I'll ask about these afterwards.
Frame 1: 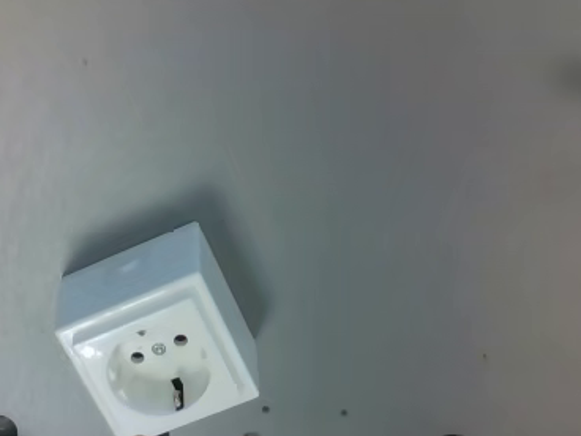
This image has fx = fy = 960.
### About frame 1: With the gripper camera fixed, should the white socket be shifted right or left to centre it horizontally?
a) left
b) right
b

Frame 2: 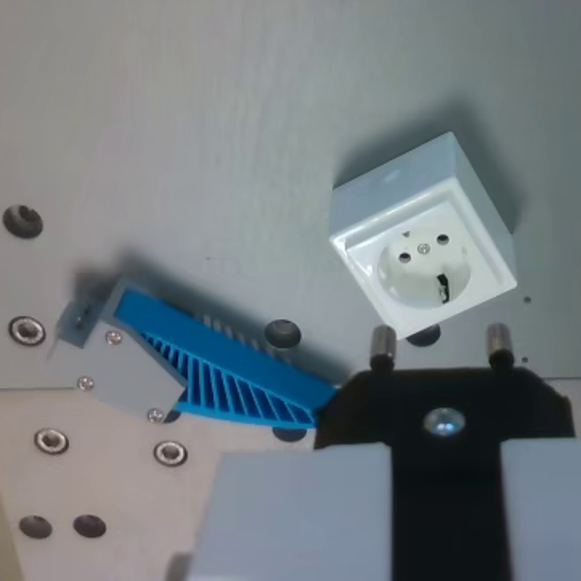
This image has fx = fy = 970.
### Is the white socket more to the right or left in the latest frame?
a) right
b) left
a

